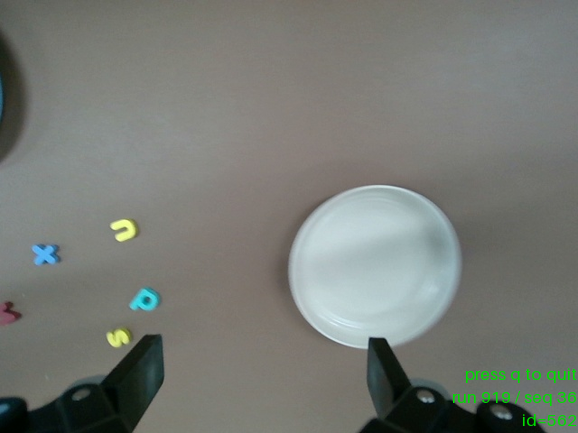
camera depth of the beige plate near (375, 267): 0.426 m
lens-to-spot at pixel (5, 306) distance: 0.421 m
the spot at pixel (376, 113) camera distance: 0.398 m
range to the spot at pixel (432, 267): 0.422 m
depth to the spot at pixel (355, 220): 0.413 m
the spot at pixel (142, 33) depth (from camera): 0.379 m
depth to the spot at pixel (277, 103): 0.394 m
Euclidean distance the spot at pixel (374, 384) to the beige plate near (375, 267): 0.299 m
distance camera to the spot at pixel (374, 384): 0.135 m
